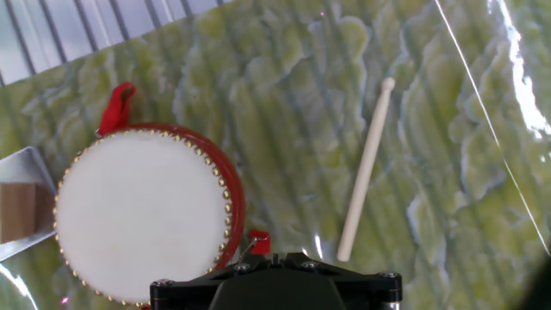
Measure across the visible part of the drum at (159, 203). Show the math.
Physical span ≈ 17.8 cm
Edge pixels: (60, 251), (233, 168)
Span in pixels = √((233 - 60)² + (251 - 168)²) = 192 px
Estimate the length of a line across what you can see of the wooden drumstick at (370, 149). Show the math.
Physical span ≈ 22.7 cm
Edge pixels: (341, 261), (389, 78)
Span in pixels = √((389 - 341)² + (261 - 78)²) = 189 px
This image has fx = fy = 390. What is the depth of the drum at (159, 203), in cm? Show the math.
Distance = focal length × physical span / span in pixels = 390 × 17.8 / 192 = 36.2 cm
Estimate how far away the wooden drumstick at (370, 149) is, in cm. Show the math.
Distance = focal length × physical span / span in pixels = 390 × 22.7 / 189 = 46.8 cm
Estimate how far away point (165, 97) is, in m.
0.471
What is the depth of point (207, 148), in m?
0.384
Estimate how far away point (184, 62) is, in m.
0.471
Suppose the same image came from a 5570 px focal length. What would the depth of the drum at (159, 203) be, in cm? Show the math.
Distance = focal length × physical span / span in pixels = 5570 × 17.8 / 192 = 516.4 cm
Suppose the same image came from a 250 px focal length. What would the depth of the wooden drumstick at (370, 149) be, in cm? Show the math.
Distance = focal length × physical span / span in pixels = 250 × 22.7 / 189 = 30.0 cm
